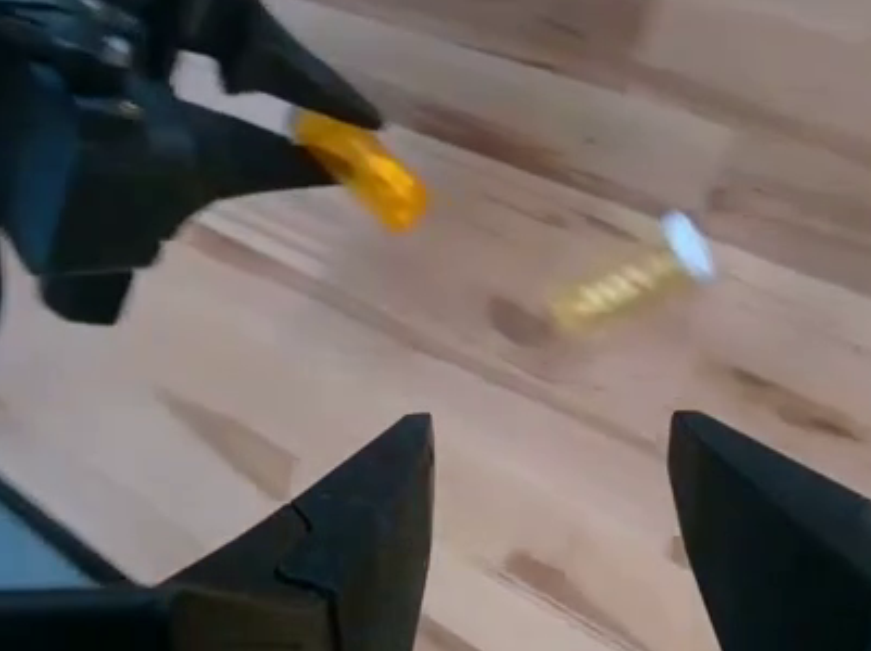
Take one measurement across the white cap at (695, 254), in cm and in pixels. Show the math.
Physical size ≈ 3.2 cm
Opposite edges: (668, 213), (711, 278)
Size in the image = sqrt((711 - 668)^2 + (278 - 213)^2) = 78 px
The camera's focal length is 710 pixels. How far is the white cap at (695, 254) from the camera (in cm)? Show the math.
Depth = focal length * physical size / size in the image = 710 * 3.2 / 78 = 29.1 cm
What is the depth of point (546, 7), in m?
0.308
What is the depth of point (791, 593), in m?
0.071
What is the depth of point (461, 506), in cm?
33.7
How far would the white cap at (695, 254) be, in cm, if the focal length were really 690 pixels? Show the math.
Depth = focal length * physical size / size in the image = 690 * 3.2 / 78 = 28.3 cm
